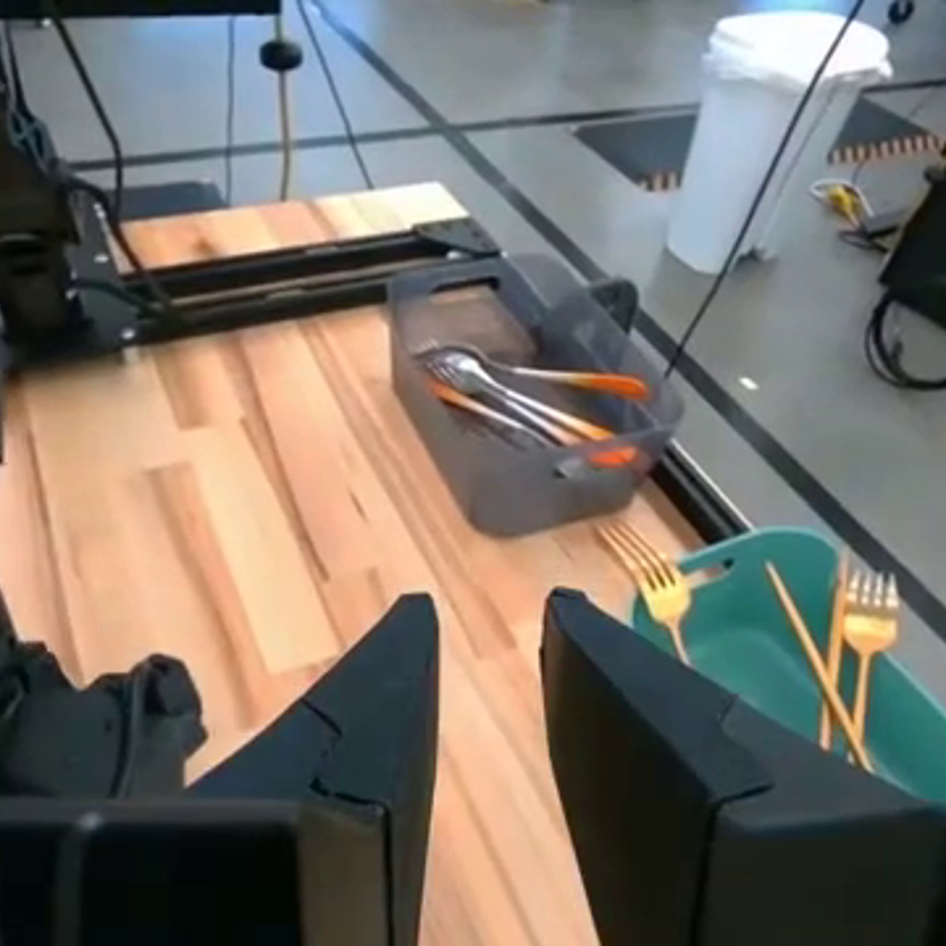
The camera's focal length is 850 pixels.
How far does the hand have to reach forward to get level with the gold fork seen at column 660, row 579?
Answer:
28.8 centimetres.
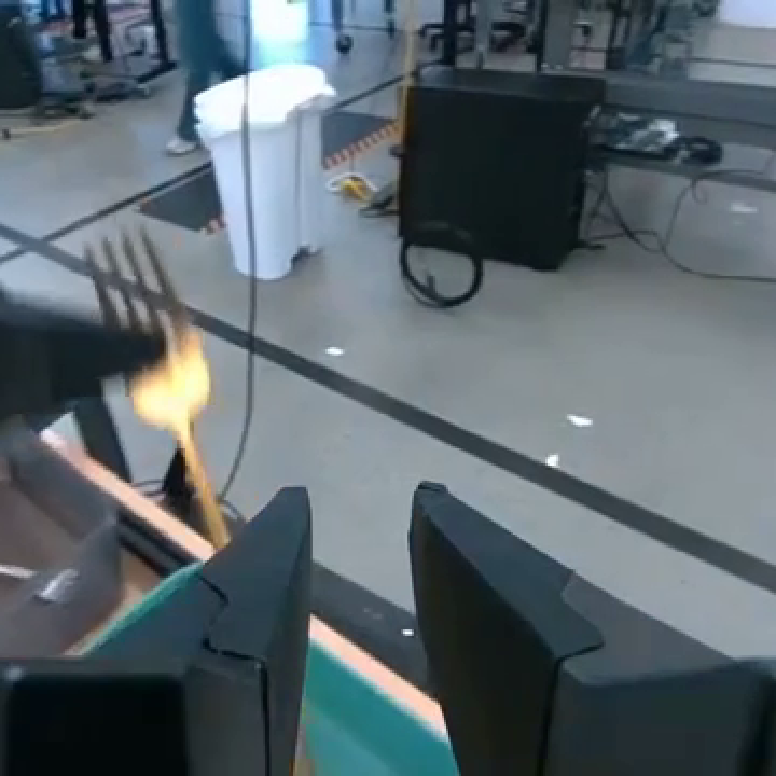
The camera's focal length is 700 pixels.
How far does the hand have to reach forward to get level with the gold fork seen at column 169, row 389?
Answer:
11.9 centimetres.
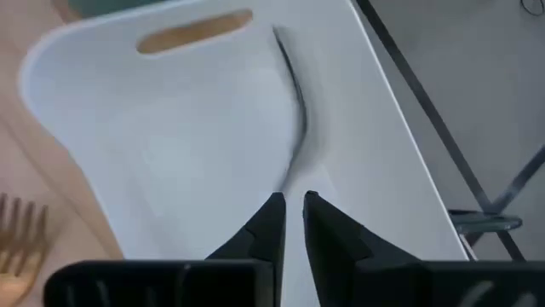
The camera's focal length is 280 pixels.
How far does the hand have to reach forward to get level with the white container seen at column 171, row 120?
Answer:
7.5 centimetres.
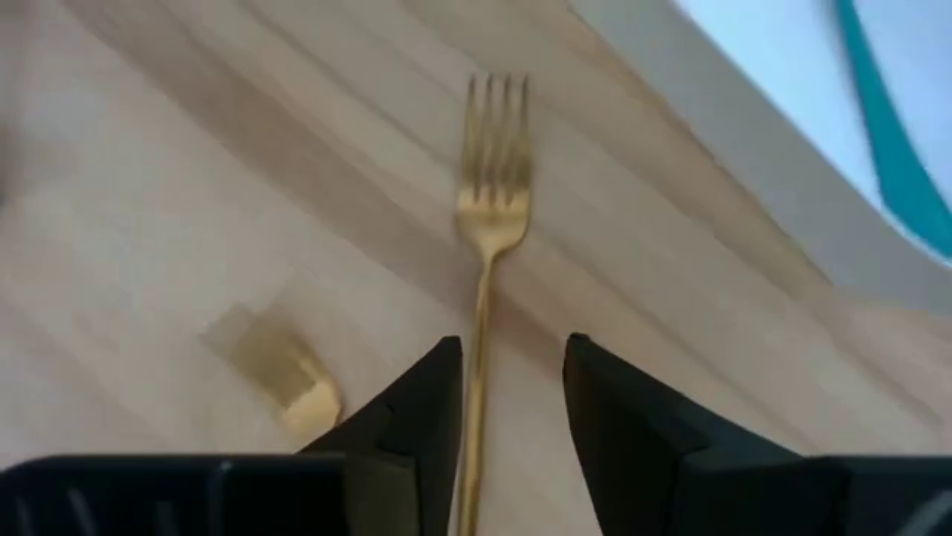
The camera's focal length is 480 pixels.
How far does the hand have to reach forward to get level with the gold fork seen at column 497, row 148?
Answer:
8.8 centimetres.
